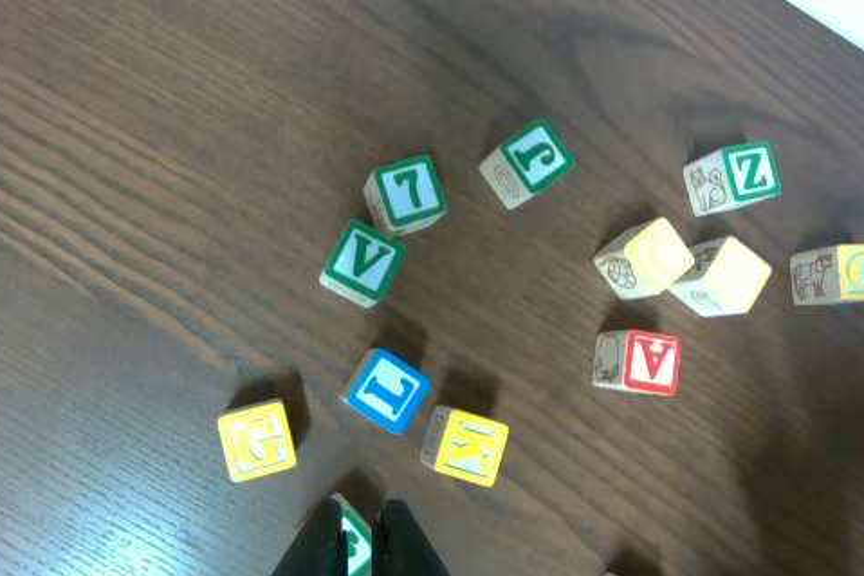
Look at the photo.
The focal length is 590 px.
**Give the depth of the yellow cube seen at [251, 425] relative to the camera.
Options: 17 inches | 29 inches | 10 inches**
10 inches

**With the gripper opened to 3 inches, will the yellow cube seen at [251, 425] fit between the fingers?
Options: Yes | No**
Yes

